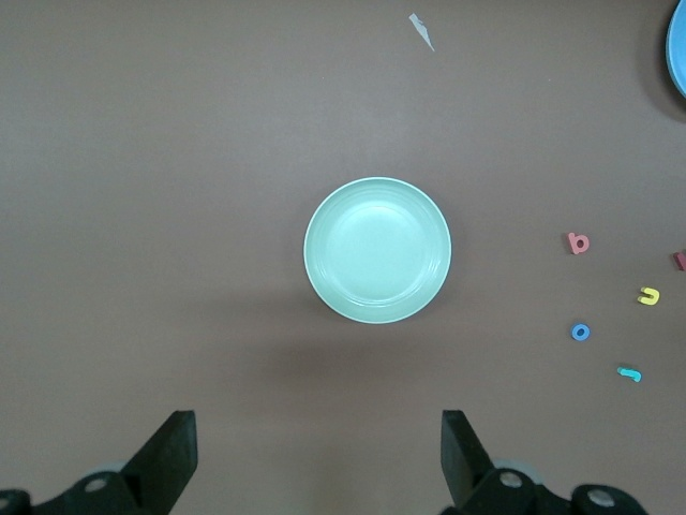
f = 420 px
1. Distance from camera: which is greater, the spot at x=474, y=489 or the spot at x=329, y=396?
the spot at x=329, y=396
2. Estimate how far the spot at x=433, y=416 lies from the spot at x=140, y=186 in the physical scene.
around 532 mm
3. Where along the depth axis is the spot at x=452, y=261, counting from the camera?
around 585 mm
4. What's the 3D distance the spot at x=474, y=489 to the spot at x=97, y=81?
around 641 mm
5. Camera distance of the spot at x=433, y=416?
around 617 mm
